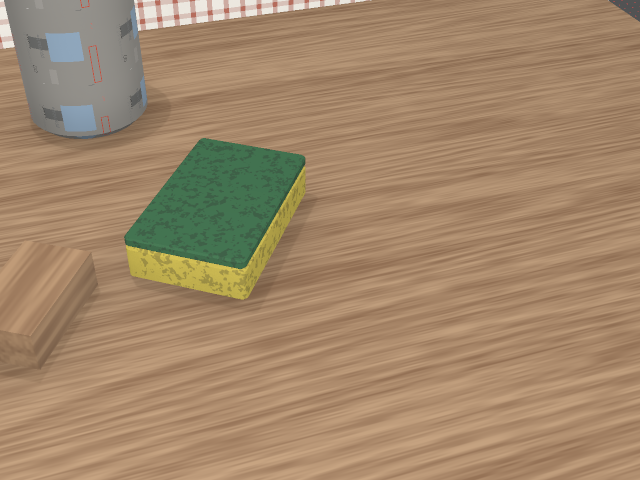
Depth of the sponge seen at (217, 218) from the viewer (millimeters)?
493 mm
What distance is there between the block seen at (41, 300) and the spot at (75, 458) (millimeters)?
90 mm
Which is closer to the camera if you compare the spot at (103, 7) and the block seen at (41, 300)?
The block seen at (41, 300)
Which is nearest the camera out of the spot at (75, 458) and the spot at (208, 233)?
The spot at (75, 458)
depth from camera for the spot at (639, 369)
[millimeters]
443 mm
